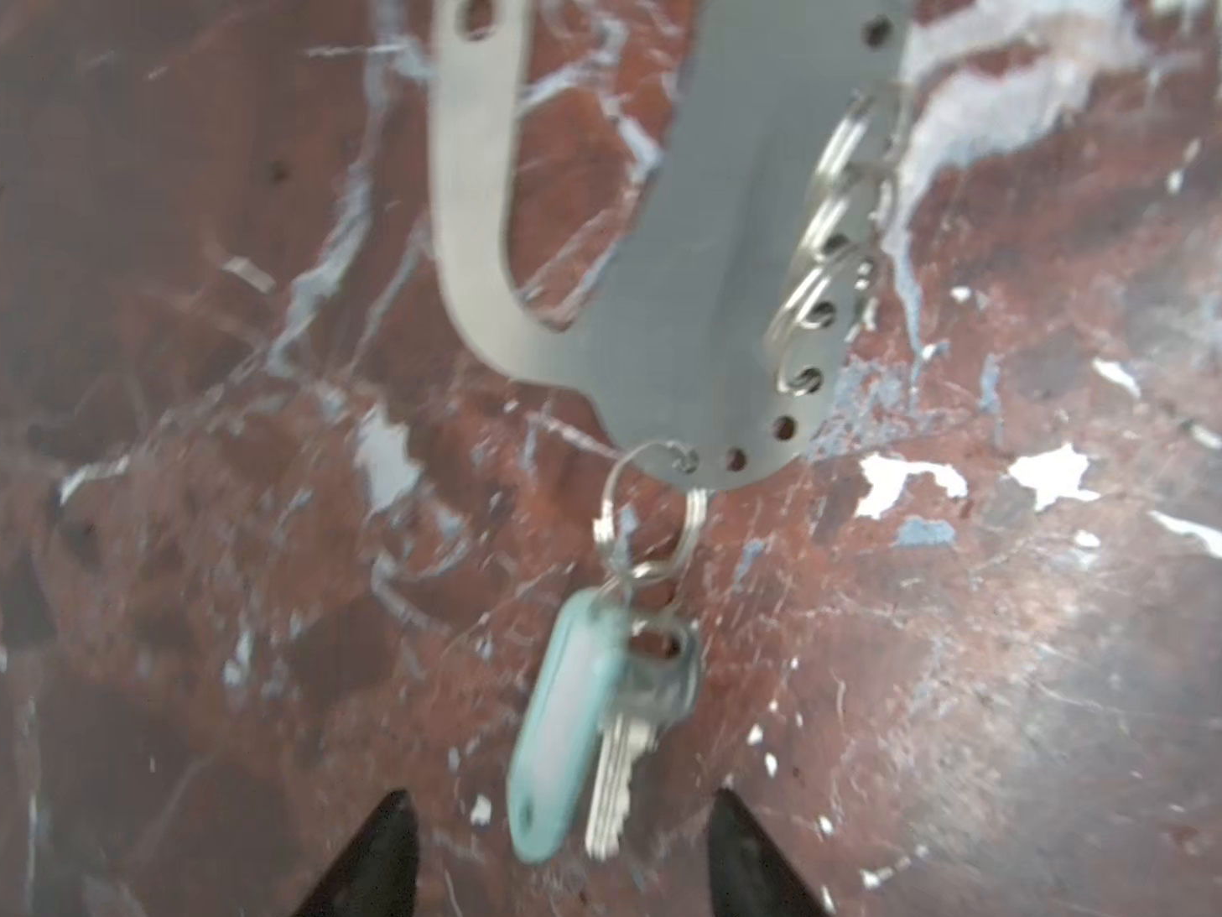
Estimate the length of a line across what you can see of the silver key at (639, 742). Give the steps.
Physical size ≈ 5.3 cm
Endpoints: (606, 858), (676, 620)
Apparent size = √((676 - 606)² + (858 - 620)²) = 248 px
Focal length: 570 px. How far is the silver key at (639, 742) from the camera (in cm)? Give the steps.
Distance = focal length · physical size / apparent size = 570 · 5.3 / 248 = 12.2 cm
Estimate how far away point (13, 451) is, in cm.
15.8
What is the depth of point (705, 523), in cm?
10.7
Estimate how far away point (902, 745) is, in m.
0.10
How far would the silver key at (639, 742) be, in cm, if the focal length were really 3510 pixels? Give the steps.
Distance = focal length · physical size / apparent size = 3510 · 5.3 / 248 = 75.0 cm
